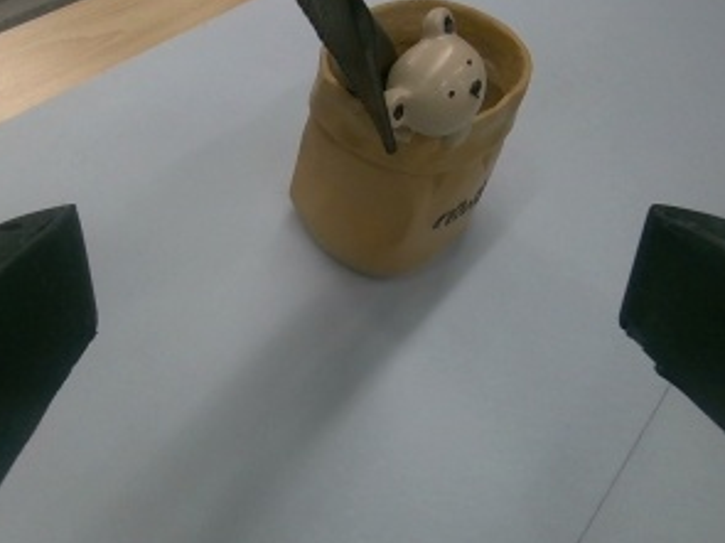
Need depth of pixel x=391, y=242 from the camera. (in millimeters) 200
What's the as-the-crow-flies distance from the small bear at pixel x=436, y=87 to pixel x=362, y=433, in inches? 4.6
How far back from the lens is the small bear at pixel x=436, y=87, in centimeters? 14.3
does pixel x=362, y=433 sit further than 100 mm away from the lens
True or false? True
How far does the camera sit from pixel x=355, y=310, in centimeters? 21.5
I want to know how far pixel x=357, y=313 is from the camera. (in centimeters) 21.4
